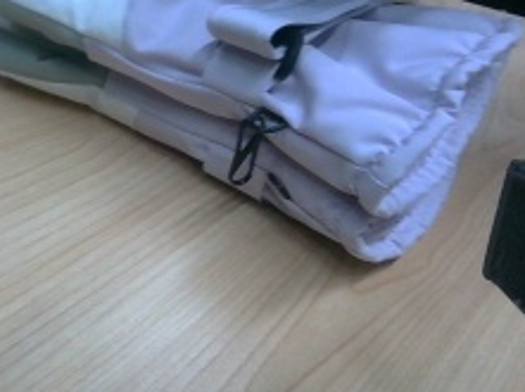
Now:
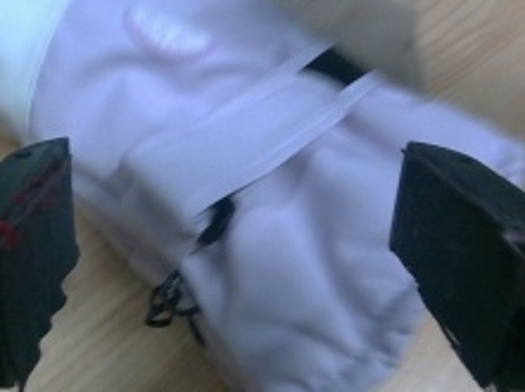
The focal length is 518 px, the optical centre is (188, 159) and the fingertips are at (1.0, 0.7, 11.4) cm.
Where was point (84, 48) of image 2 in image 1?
out of view
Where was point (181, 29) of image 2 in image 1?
out of view
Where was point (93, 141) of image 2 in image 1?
[178, 37]
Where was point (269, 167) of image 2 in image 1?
[326, 17]
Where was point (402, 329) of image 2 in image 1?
[457, 87]
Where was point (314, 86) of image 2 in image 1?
out of view
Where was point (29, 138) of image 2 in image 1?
[123, 46]
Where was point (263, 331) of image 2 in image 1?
[345, 112]
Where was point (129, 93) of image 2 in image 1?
[201, 9]
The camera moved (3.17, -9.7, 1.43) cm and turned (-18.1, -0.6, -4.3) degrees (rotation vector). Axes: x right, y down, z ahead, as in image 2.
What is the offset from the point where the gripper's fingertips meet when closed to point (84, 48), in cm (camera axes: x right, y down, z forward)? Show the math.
In image 1: out of view, so can't triangulate
Depth by eye ~ 16.1 cm
Right of the camera = (x - centre x) * depth / focal length = (84 - 188) * 16.1 / 518 = -3.2 cm
Down from the camera = (y - centre y) * depth / focal length = (48 - 159) * 16.1 / 518 = -3.5 cm
From the fingertips = (right, down, depth) - fingertips = (-3.2, -3.5, 16.1) - (1.0, 0.7, 11.4) = (-4.2, -4.2, 4.7) cm
If I closed now, would that point be between the fingertips? no
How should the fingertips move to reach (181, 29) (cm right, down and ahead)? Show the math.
In image 1: out of view, so can't triangulate
Depth by eye ~ 16.5 cm
Right of the camera = (x - centre x) * depth / focal length = (181 - 188) * 16.5 / 518 = -0.2 cm
Down from the camera = (y - centre y) * depth / focal length = (29 - 159) * 16.5 / 518 = -4.1 cm
From the fingertips = (right, down, depth) - fingertips = (-0.2, -4.1, 16.5) - (1.0, 0.7, 11.4) = (-1.2, -4.8, 5.1) cm
If I closed now, would that point be between the fingertips? no
